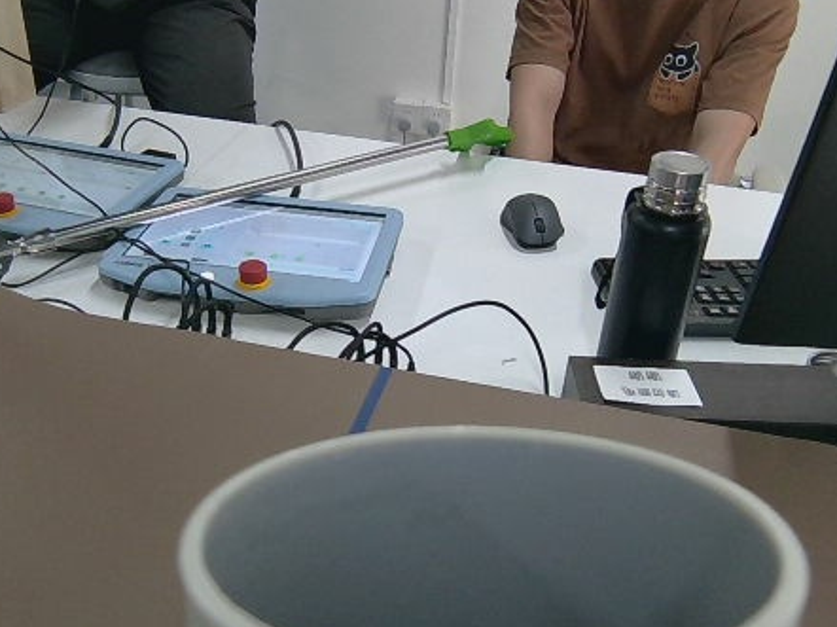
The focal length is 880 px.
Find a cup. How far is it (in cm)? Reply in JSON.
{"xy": [427, 595], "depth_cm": 15.6}
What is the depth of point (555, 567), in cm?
15.2
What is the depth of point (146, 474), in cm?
55.9
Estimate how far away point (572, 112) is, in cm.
149.2
